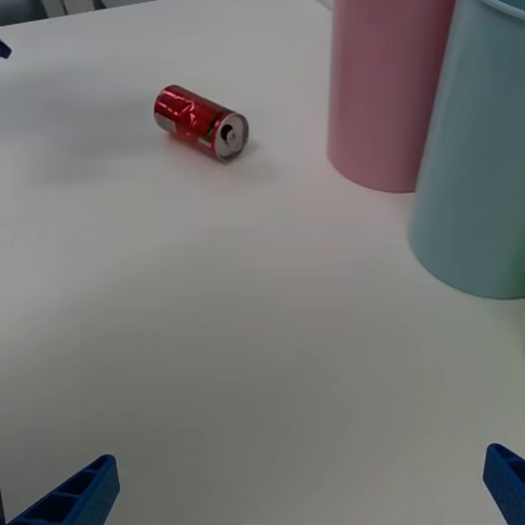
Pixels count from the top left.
Query: Actual length of the can at 199,122, please.
a. 4 inches
b. 2 inches
Result: a
Query: Not the length, the width: how wide is the can at 199,122?
a. 1 inch
b. 2 inches
c. 3 inches
Result: b
Query: What's the camera's distance to the can at 199,122?
a. 20 inches
b. 11 inches
c. 6 inches
Result: a
